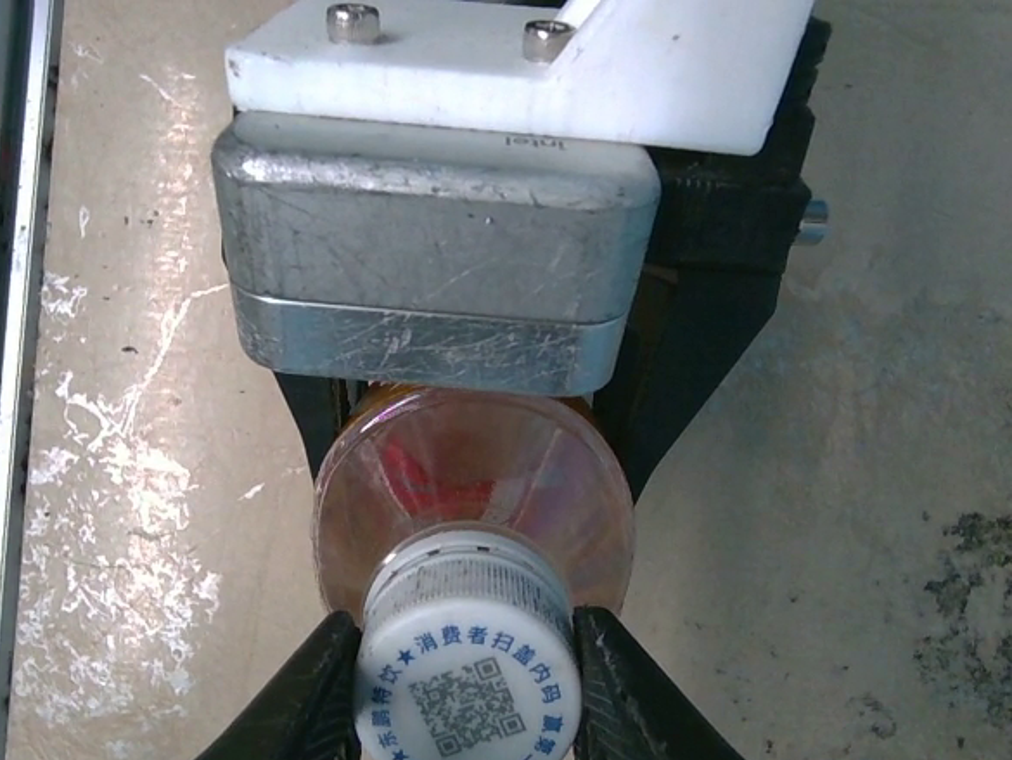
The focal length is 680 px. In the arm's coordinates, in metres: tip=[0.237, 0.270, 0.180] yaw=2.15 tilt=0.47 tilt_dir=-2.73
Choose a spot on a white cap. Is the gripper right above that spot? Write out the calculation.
White cap: pixel (467, 684)
Where the gripper would land: (469, 642)
Gap right in the image ≈ -0.001 m
Gap up in the image ≈ -0.001 m
Image right, in the arm's axes = (cos(yaw), sin(yaw)) = (cos(2.15), sin(2.15)) = (-0.547, 0.837)
Image up, in the arm's axes = (-sin(yaw), cos(yaw)) = (-0.837, -0.547)
Move = gap right · image right + gap up · image up = -0.001 · (-0.547, 0.837) + (-0.001) · (-0.837, -0.547) = (0.001, 0.000) m
Target = tip + move = (0.237, 0.270) + (0.001, 0.000) = (0.238, 0.270) m
Length of the move = √(0.001² + 0.000²) = 0.001 m
Lined up (within 0.02 m)? 0.001 < 0.02, so yes
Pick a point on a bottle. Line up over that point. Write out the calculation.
Bottle: pixel (499, 528)
Where the gripper would land: (469, 642)
Gap right in the image ≈ 0.005 m
Gap up in the image ≈ 0.016 m
Image right, in the arm's axes = (cos(yaw), sin(yaw)) = (cos(2.15), sin(2.15)) = (-0.547, 0.837)
Image up, in the arm's axes = (-sin(yaw), cos(yaw)) = (-0.837, -0.547)
Move = gap right · image right + gap up · image up = 0.005 · (-0.547, 0.837) + 0.016 · (-0.837, -0.547) = (-0.016, -0.005) m
Target = tip + move = (0.237, 0.270) + (-0.016, -0.005) = (0.221, 0.265) m
Length of the move = √((-0.016)² + (-0.005)²) = 0.017 m
Lined up already (within 0.02 m)? 0.017 < 0.02, so yes
